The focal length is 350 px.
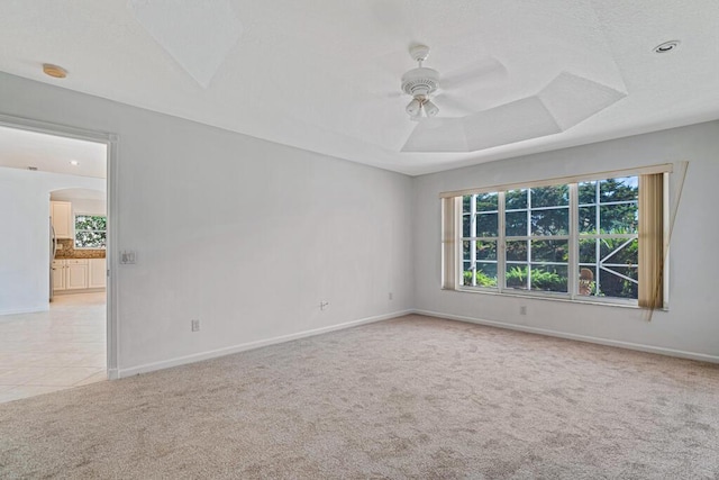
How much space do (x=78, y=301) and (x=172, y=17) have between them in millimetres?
7565

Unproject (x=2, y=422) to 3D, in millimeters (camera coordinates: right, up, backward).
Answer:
(-2441, -1246, -2387)

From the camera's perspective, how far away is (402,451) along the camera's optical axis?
2.06m

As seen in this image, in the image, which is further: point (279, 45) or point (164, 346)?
point (164, 346)

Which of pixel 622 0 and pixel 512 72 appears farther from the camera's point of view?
pixel 512 72

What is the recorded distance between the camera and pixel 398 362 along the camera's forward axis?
3.63 metres

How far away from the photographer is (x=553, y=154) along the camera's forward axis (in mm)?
4719

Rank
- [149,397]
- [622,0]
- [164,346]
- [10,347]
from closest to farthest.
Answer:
[622,0]
[149,397]
[164,346]
[10,347]

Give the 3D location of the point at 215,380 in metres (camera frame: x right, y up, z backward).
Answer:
(-1.29, -1.26, -3.12)

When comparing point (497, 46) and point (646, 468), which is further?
point (497, 46)

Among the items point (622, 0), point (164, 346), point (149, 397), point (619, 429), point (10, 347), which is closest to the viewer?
point (622, 0)

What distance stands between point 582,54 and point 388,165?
3272 millimetres

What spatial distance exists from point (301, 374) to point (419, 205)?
3.88m

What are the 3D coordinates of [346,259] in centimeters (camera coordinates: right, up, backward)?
(-19, -29, -525)

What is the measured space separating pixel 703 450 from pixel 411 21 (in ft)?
10.4

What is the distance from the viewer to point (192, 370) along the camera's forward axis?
11.1ft

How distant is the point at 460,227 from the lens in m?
5.88

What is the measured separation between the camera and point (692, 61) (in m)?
2.50

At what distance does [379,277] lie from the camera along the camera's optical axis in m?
5.75

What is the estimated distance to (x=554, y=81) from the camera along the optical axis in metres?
3.17

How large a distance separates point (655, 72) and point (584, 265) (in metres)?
2.60

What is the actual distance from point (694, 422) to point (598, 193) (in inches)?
113

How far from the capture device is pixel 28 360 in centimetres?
367
